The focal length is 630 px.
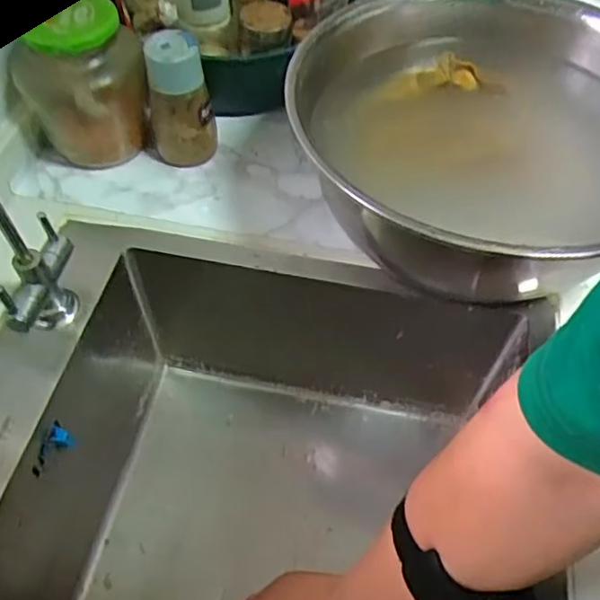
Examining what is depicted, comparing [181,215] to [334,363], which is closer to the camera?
[181,215]

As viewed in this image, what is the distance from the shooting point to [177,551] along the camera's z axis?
604 mm

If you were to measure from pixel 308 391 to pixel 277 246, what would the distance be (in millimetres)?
191

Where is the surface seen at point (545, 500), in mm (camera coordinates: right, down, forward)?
(120, 98, 307)

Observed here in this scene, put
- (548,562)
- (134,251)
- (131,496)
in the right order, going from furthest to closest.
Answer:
(131,496) > (134,251) > (548,562)

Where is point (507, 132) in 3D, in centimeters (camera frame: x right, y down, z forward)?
(19.0, -15.3, 57.6)

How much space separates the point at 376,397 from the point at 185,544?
9.64 inches

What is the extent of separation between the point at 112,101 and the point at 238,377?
30.8 cm

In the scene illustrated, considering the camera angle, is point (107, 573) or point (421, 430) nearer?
point (107, 573)

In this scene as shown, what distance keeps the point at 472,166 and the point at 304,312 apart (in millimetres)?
205

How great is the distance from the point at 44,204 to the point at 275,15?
0.287 m

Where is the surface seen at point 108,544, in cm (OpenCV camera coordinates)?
(-18.3, 23.4, 60.1)

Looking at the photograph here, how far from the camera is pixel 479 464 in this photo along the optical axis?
1.026 ft

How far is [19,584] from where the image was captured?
0.564 meters

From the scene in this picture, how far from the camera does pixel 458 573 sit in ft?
1.150

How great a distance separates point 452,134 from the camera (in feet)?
1.879

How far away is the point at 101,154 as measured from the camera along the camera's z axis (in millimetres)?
618

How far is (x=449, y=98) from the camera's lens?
57.5 centimetres

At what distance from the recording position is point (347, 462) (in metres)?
0.642

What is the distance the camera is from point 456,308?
21.01 inches

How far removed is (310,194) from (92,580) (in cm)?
41.6

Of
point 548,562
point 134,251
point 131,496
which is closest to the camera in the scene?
point 548,562

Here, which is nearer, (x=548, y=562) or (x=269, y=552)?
(x=548, y=562)
